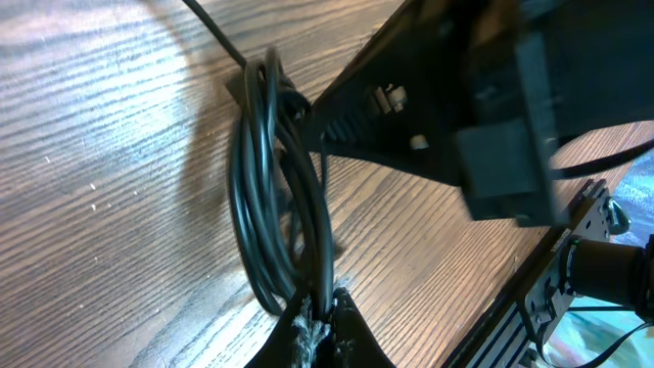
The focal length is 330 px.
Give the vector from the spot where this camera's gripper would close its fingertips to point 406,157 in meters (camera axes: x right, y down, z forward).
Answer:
(0.033, -0.045, 0.043)

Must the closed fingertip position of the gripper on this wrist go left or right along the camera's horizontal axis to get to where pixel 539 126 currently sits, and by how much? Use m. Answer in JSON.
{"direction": "right", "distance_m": 0.053}

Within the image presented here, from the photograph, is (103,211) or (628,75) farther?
(103,211)

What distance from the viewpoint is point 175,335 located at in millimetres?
194

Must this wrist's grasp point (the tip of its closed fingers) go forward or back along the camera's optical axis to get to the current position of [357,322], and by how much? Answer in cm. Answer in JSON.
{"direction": "back", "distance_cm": 2.5}

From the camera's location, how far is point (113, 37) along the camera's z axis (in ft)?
0.58

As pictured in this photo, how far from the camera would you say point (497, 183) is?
0.326ft

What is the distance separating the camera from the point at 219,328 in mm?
207

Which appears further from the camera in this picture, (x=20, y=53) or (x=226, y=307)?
(x=226, y=307)

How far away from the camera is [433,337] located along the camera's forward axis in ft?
1.01

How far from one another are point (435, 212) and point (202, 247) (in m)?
0.20

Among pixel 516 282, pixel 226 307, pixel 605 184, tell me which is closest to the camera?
pixel 226 307

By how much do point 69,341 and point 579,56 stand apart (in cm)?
24.3

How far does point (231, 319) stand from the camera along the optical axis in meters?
0.21

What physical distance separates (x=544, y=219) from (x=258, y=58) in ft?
0.61

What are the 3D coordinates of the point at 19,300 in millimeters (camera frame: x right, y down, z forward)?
(-148, 55, 158)

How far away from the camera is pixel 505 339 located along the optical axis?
0.33m

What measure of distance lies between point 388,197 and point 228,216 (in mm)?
133

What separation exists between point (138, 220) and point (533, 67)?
0.19 metres

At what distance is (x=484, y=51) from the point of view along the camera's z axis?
0.08m

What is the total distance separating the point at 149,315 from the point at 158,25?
6.51 inches

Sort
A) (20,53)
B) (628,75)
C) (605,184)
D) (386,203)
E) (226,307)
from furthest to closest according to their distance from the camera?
(605,184), (386,203), (226,307), (20,53), (628,75)

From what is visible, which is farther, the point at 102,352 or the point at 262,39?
the point at 262,39

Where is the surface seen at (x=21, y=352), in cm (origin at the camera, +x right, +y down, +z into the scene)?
(-14.7, 8.1, 15.9)

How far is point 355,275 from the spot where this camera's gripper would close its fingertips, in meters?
0.17

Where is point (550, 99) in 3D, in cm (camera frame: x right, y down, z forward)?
(6.5, -2.5, 9.6)

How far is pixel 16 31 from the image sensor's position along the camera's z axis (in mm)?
157
